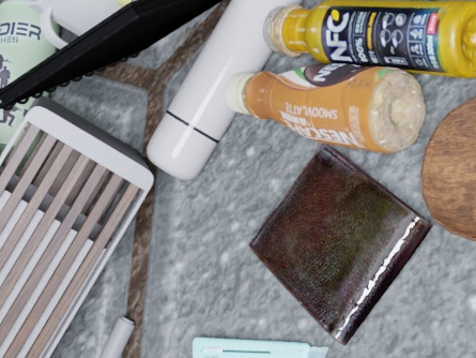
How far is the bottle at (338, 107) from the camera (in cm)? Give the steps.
Opposite edges: (225, 97), (425, 112)
Actual size ≈ 15.0 cm
Apparent size = sqrt((425 - 225)^2 + (112 - 97)^2) = 201 px
Focal length ≈ 980 px
Distance = focal length * actual size / apparent size = 980 * 15.0 / 201 = 73.1 cm
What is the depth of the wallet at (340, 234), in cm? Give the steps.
Opposite edges: (380, 183), (294, 298)
Actual size ≈ 9.9 cm
Apparent size = sqrt((380 - 294)^2 + (298 - 183)^2) = 144 px
Distance = focal length * actual size / apparent size = 980 * 9.9 / 144 = 67.4 cm
